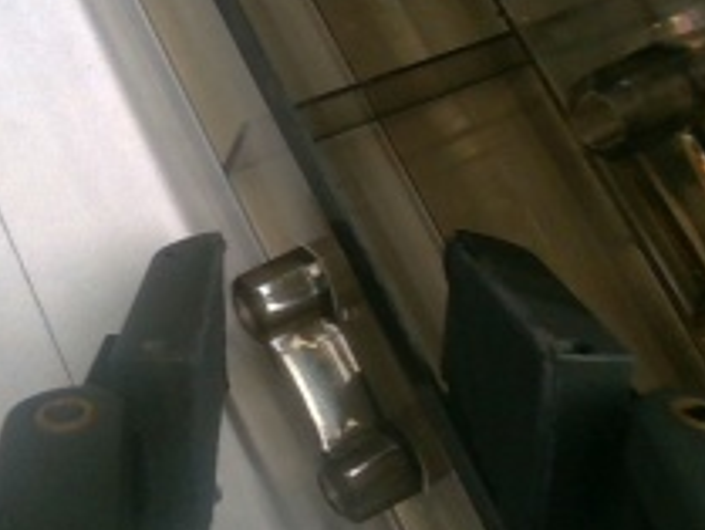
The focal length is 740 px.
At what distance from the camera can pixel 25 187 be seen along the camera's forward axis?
0.108 metres

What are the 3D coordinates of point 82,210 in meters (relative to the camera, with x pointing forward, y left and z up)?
(0.110, 0.042, 0.008)

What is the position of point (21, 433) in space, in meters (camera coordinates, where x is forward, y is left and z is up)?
(0.062, 0.029, -0.015)

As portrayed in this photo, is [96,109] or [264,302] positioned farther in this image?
[96,109]

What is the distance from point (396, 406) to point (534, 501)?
2.1cm

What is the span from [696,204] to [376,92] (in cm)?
6.1

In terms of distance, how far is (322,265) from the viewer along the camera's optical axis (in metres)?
0.096

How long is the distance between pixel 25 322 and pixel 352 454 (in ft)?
0.166

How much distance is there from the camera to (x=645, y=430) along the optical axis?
2.57 inches

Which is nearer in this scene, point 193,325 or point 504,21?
point 193,325

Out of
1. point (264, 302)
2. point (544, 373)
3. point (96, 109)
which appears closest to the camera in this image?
point (544, 373)

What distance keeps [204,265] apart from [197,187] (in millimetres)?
35

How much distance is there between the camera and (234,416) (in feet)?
0.358

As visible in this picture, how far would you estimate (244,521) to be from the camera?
106 mm

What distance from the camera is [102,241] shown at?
109mm

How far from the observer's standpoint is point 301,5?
0.131 metres

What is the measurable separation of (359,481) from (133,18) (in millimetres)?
84

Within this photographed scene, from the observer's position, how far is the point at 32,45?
11.4cm

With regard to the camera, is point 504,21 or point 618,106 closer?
point 618,106

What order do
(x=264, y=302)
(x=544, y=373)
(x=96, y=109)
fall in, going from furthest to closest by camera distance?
(x=96, y=109) > (x=264, y=302) > (x=544, y=373)

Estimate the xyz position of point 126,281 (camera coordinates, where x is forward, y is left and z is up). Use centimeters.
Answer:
(10.9, 3.5, -0.3)

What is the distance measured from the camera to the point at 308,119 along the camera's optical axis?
0.123 m
